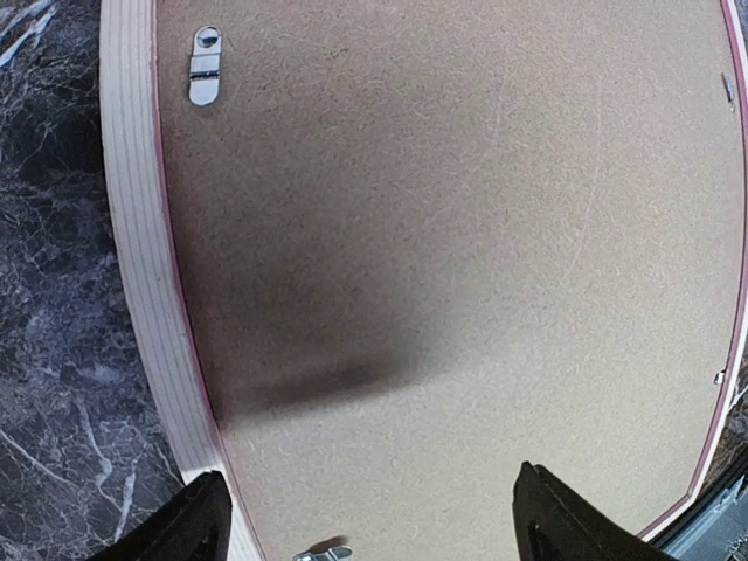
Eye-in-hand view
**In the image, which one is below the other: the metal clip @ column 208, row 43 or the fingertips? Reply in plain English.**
The fingertips appear below the metal clip @ column 208, row 43 in the image.

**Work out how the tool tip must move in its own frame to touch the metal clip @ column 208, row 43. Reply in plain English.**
Using the gripper's own axes, the move from the fingertips to the metal clip @ column 208, row 43 is 43 mm left, 108 mm up and 42 mm forward.

